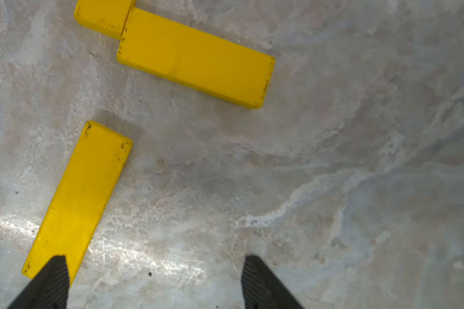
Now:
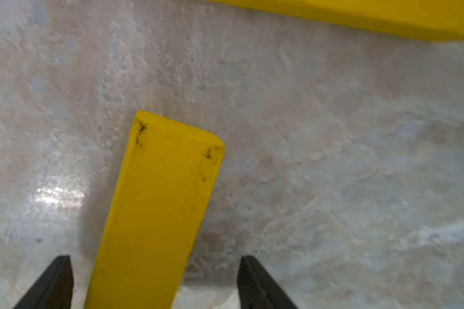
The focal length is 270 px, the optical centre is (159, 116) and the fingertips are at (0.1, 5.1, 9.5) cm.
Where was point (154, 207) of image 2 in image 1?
[89, 172]
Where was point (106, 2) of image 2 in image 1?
[82, 60]
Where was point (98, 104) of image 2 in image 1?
[69, 113]
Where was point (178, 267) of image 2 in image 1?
[98, 211]
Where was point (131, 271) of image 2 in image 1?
[70, 210]
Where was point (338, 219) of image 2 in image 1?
[200, 203]
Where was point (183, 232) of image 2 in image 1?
[103, 189]
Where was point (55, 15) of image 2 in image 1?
[54, 62]
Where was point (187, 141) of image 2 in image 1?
[112, 137]
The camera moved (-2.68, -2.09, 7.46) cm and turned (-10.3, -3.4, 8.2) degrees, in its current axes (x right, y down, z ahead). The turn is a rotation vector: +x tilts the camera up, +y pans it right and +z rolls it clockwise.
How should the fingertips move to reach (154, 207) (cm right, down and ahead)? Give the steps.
Same point in image 1: (89, 172)
Lens distortion: small
With the camera's turn undone = (89, 172) rotated by (10.3, 3.4, -8.2) degrees = (112, 130)
Disparity in y = 130 - 207 = -77 px
Pixels from centre = 130 - 116 = 14 px
Depth = (focal length × move down - pixels from centre × move ahead) / disparity = (270 × (-2.09) - 14 × 7.46) / (-77) = (-564.3 - 104.44) / (-77) = -668.74 / (-77) = 8.7 cm
Right of the camera ≈ -0.1 cm
Down from the camera ≈ 2.7 cm
Offset = (right, down, depth) - fingertips = (-0.1, 2.7, 8.7) - (0.1, 5.1, 9.5) = (-0.2, -2.4, -0.8) cm
Between the fingers? no
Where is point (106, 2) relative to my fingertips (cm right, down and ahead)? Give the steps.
Same point in image 1: (82, 60)
Lens distortion: small, but non-square pixels can throw off triangulation
Depth by eye ≈ 9.2 cm
Right of the camera ≈ -1.8 cm
Down from the camera ≈ -3.6 cm
Offset = (right, down, depth) - fingertips = (-1.8, -3.6, 9.2) - (0.1, 5.1, 9.5) = (-1.9, -8.7, -0.3) cm
Between the fingers? no
